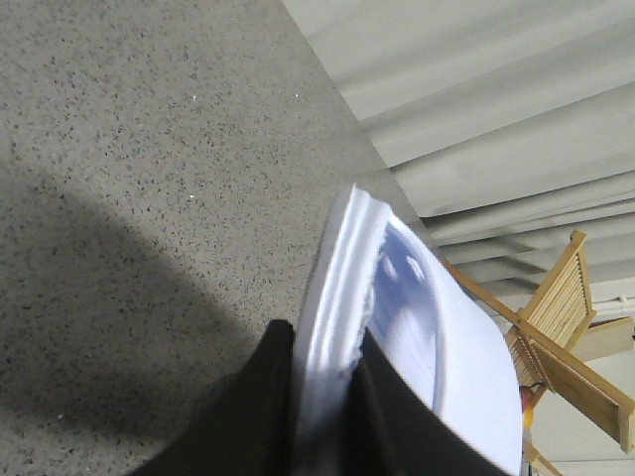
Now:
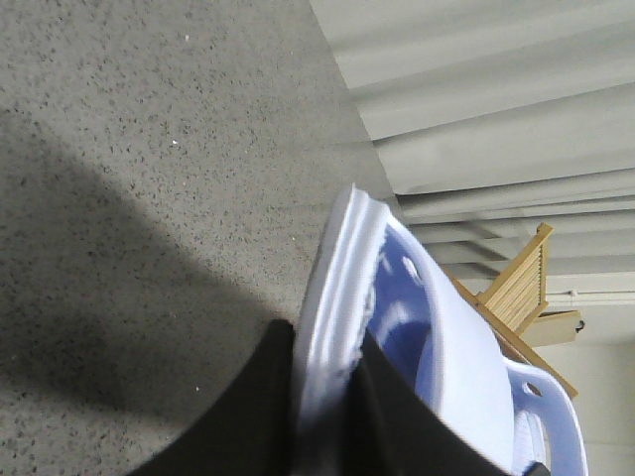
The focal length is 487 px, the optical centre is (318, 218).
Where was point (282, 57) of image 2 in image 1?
[288, 101]
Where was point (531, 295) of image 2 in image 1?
[576, 305]
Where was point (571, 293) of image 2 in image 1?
[619, 299]
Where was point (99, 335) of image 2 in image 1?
[136, 388]
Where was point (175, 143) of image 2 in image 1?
[192, 197]
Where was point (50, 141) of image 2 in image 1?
[76, 211]
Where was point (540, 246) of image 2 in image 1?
[576, 254]
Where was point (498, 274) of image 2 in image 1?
[538, 286]
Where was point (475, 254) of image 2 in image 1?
[513, 269]
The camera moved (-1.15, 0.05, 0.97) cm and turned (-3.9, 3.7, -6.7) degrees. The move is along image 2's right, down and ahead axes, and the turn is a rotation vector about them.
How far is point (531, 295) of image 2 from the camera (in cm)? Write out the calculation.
Same point in image 1: (576, 305)
Lens distortion: small
Without the rotation = (576, 305) rotated by (3.9, -3.7, 6.7) degrees = (525, 295)
Shift in x = 525 − 531 = -6 px, too small to triangulate
Depth ≈ 114.1 cm
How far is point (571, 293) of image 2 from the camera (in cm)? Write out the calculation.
Same point in image 1: (619, 299)
Lens distortion: small
Without the rotation = (619, 299) rotated by (3.9, -3.7, 6.7) degrees = (565, 294)
Shift in x = 565 − 571 = -6 px, too small to triangulate
Depth ≈ 127.8 cm
